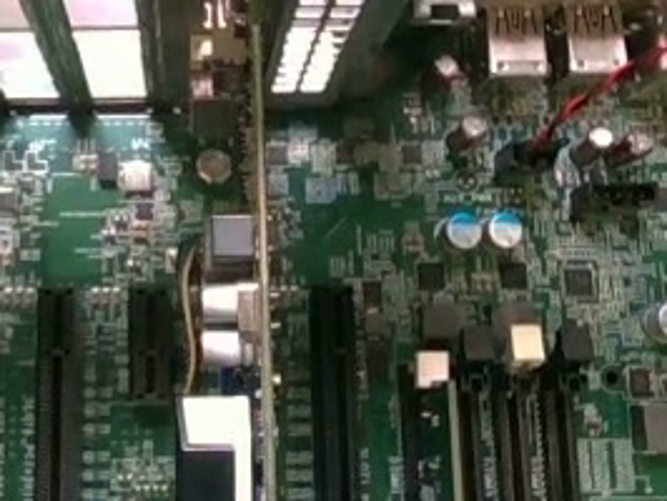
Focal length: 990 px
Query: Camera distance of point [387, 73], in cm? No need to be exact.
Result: About 24 cm.
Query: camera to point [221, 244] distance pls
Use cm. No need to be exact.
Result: About 16 cm.
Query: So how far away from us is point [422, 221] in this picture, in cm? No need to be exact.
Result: About 24 cm.
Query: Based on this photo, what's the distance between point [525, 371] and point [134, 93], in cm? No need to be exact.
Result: About 11 cm.
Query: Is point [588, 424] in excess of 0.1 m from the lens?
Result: Yes.
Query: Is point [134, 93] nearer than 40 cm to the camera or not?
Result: Yes.
